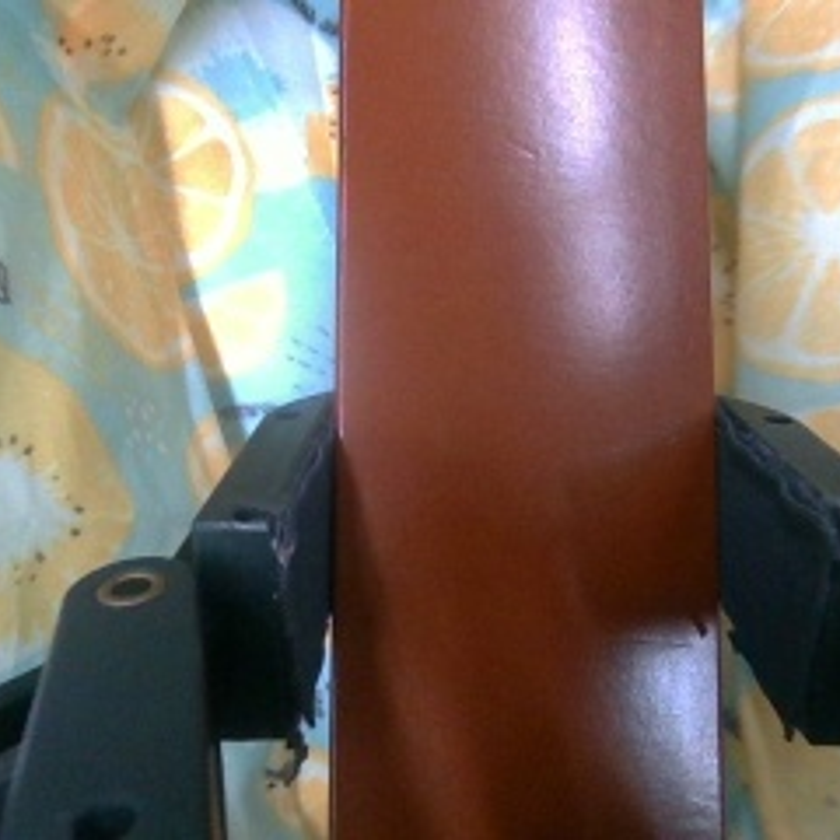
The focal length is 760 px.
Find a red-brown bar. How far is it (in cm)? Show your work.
Pixel: (526, 561)
Edge pixels: (341, 420), (712, 420)
Span in the image = 712 − 341 = 371 px
True span ≈ 4.1 cm
Distance = focal length × true span ÷ span in the image = 760 × 4.1 ÷ 371 = 8.4 cm
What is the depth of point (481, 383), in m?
0.086
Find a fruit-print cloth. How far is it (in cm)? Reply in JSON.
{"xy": [22, 176], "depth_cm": 11.5}
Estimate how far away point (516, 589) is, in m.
0.082
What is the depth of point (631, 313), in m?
0.086
